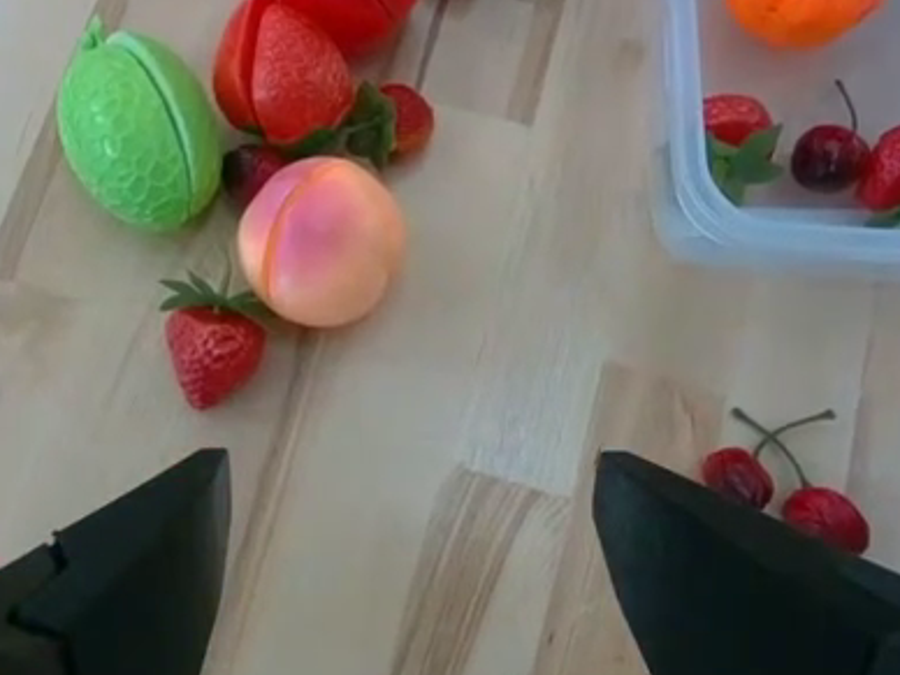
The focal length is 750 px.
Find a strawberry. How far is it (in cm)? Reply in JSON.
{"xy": [214, 332], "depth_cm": 24.4}
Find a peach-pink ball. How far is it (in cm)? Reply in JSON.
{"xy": [323, 235], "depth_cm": 22.7}
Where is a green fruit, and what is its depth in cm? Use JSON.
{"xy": [138, 121], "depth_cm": 23.4}
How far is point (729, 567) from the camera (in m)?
0.075
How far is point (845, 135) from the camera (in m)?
0.255
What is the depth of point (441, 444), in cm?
25.4
